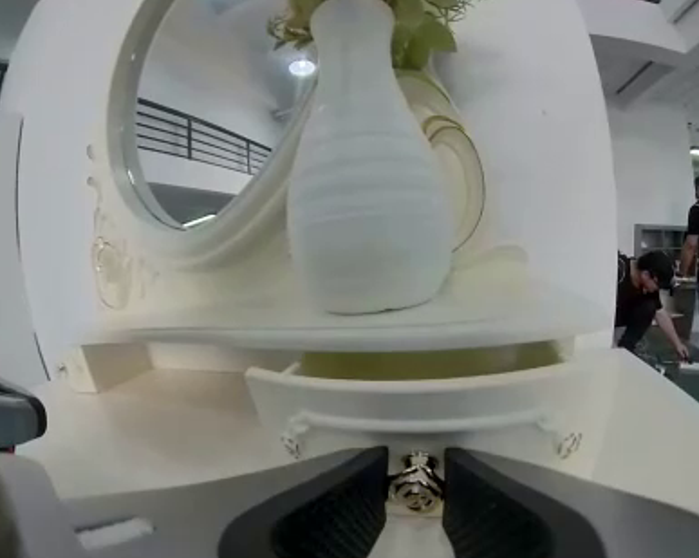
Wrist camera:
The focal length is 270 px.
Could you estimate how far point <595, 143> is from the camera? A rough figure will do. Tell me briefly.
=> Approximately 0.23 m.
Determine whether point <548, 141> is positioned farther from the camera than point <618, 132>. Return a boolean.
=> false
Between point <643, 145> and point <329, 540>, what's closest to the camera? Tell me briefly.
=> Point <329, 540>.
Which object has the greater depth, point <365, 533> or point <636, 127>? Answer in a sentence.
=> The more distant is point <636, 127>.
